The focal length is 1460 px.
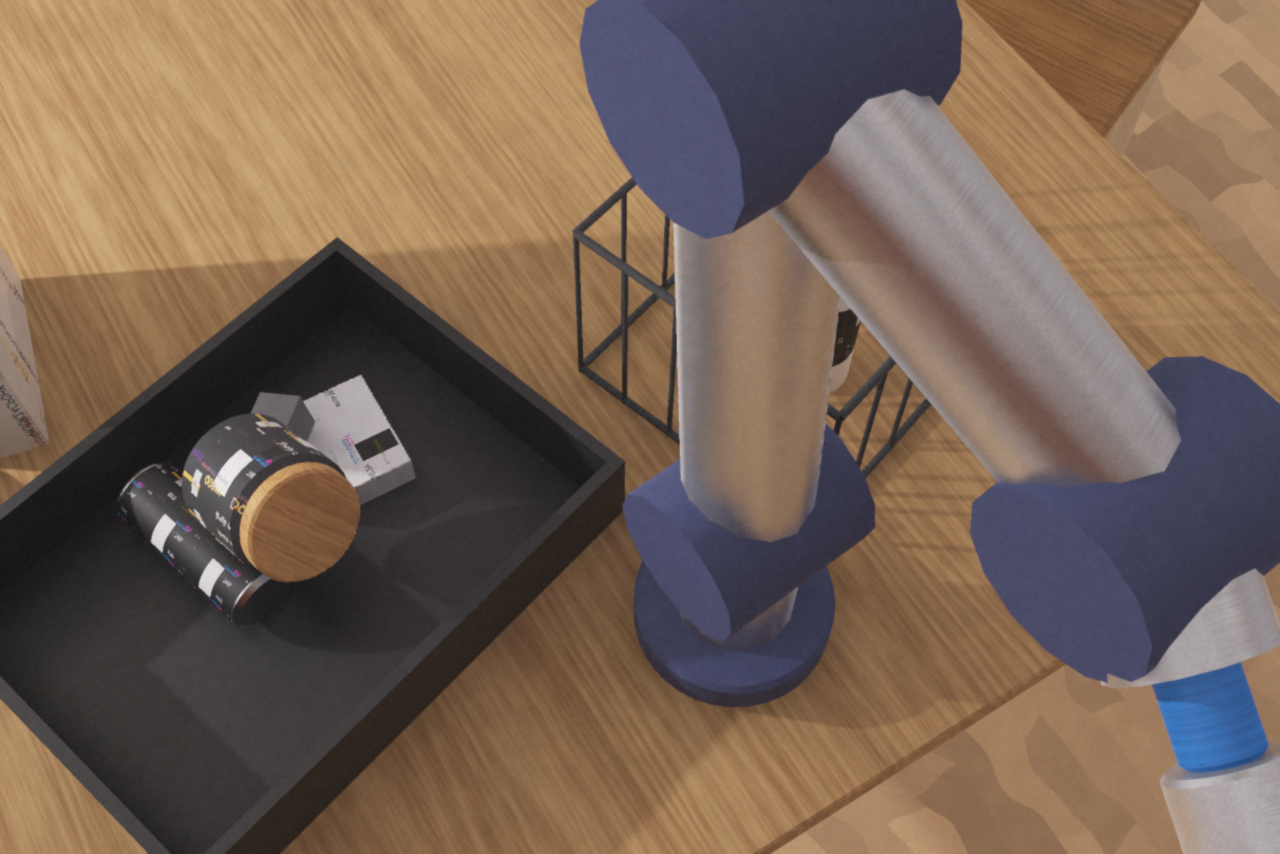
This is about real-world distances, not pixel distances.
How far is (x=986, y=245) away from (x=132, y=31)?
100.4 cm

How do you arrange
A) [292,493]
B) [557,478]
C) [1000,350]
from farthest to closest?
1. [557,478]
2. [292,493]
3. [1000,350]

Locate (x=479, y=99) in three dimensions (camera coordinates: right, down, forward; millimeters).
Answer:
(-144, -294, 1308)

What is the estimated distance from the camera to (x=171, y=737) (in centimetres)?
100.3

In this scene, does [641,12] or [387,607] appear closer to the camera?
[641,12]

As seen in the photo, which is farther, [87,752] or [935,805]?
[935,805]

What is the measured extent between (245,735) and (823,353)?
51.5 cm

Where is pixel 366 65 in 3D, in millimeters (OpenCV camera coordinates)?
(-249, -329, 1328)

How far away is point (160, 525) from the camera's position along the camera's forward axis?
3.382ft

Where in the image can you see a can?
(195, 547)

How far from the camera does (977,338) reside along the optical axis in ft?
2.011

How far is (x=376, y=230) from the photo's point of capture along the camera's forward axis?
4.041 ft

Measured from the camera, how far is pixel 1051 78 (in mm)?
1953

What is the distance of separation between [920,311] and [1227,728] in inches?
9.41

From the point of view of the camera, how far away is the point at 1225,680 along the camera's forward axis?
2.158 feet

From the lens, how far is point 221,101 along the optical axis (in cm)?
130.3

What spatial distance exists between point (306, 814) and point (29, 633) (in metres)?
0.254

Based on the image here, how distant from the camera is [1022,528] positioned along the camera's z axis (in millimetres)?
663
